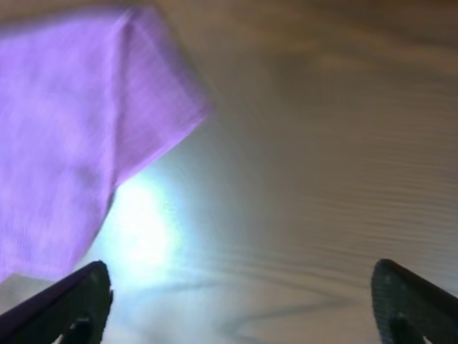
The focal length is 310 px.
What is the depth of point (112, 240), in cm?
24.2
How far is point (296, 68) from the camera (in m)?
0.20
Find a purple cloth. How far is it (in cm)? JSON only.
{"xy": [69, 100], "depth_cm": 20.9}
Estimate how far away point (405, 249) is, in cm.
23.8
